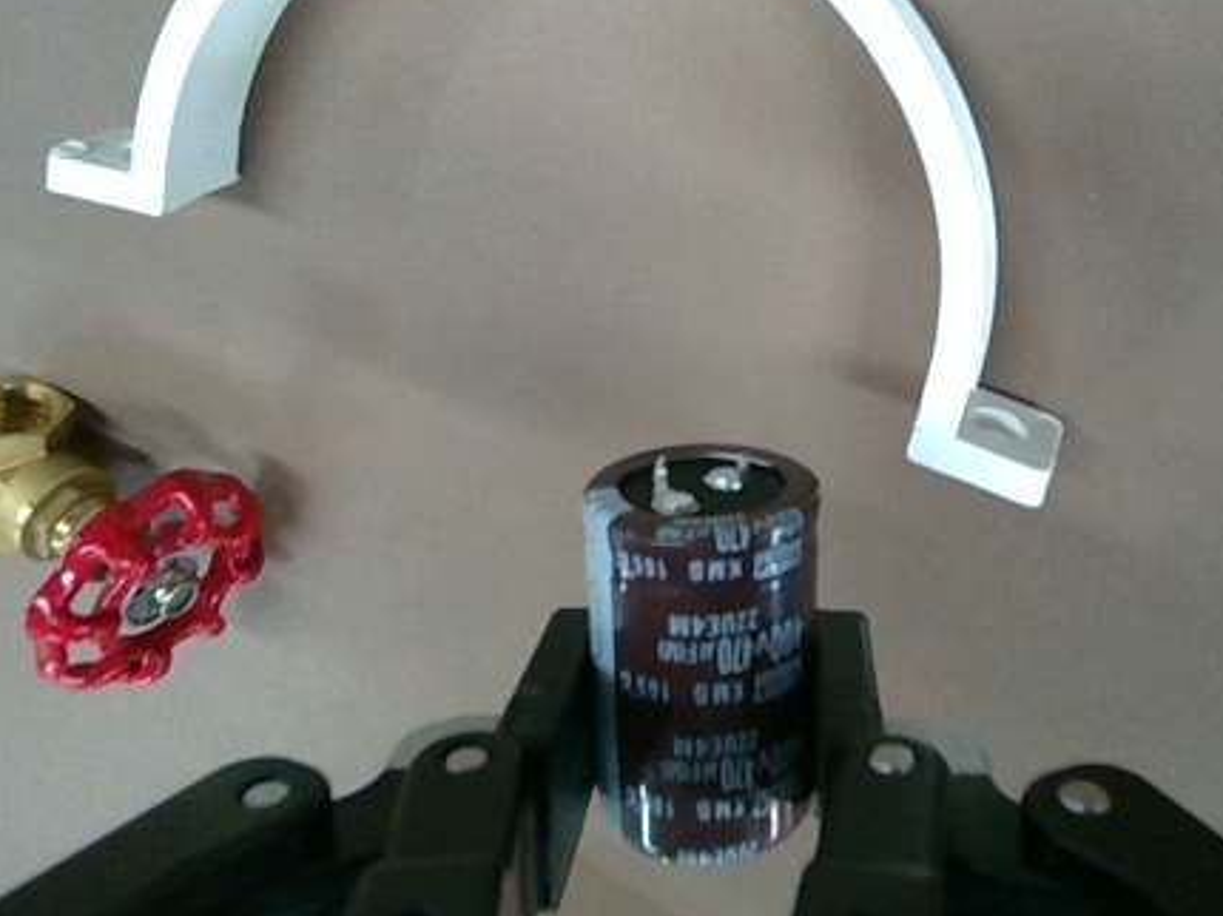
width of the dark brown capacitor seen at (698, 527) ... 27 mm
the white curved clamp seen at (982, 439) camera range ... 195 mm
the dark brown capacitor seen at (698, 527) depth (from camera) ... 131 mm
